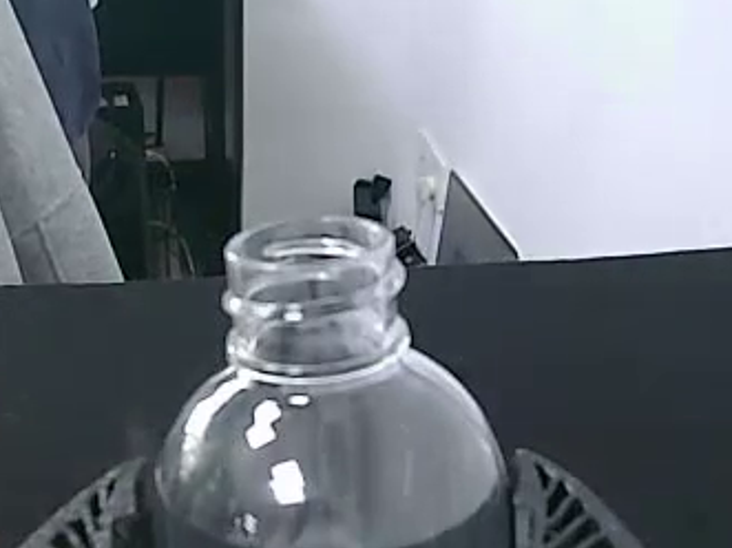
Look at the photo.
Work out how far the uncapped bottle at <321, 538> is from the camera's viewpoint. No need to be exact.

0.1 meters

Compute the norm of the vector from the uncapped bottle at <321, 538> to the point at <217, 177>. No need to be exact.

1.4 meters

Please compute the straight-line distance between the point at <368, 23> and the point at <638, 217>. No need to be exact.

0.6 meters

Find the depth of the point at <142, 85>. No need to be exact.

1.5 meters

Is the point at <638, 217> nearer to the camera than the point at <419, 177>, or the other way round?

the point at <638, 217>

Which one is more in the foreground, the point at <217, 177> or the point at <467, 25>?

the point at <467, 25>

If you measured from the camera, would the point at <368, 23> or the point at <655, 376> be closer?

the point at <655, 376>

